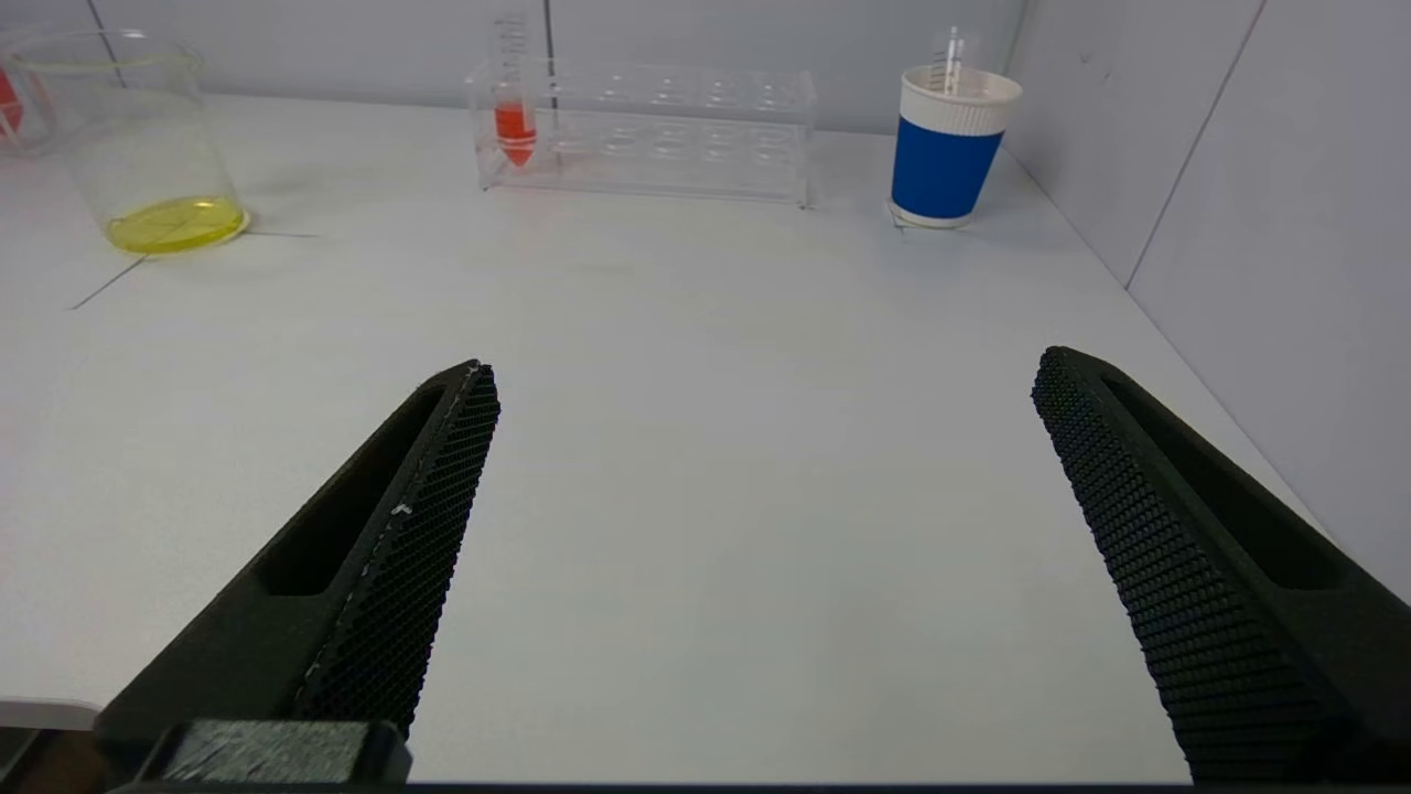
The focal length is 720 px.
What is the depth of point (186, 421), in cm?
30.8
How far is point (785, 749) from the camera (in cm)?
21.2
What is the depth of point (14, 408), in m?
0.310
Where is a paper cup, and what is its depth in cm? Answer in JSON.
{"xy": [952, 122], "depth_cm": 44.9}
